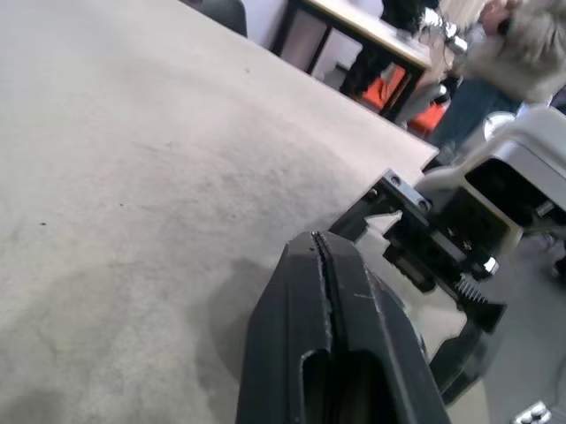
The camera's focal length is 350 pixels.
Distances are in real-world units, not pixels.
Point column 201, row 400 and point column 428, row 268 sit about 13.0cm from each other.
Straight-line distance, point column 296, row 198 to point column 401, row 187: 12.5cm.
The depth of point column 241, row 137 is 33.5cm.
